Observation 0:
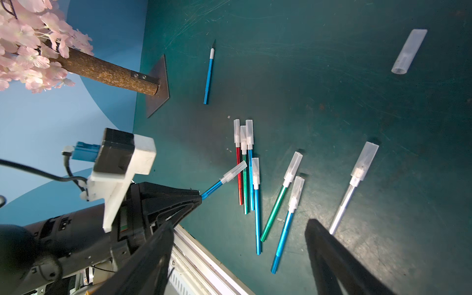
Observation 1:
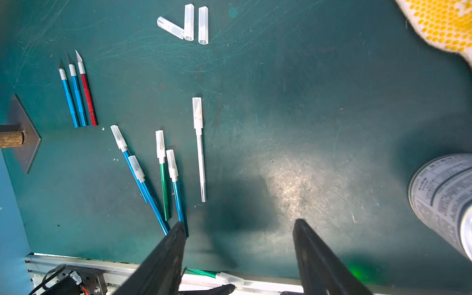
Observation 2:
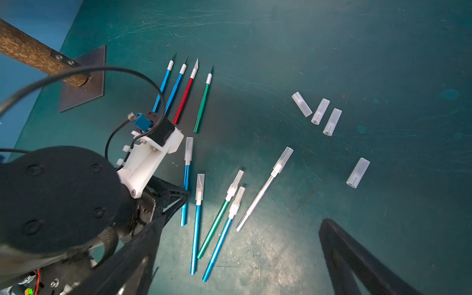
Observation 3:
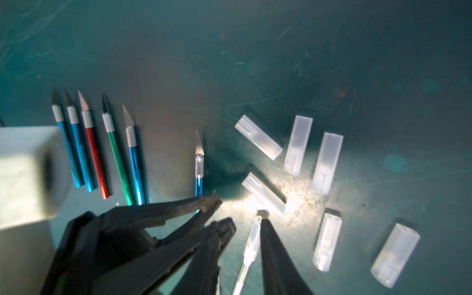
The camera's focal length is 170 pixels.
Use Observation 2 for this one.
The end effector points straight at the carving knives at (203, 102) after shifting 66 millimeters left and 5 millimeters up.
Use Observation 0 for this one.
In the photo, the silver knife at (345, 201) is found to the right of the gripper.
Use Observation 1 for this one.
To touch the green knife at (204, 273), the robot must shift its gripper 53 millimeters left, 215 millimeters down and 86 millimeters forward.
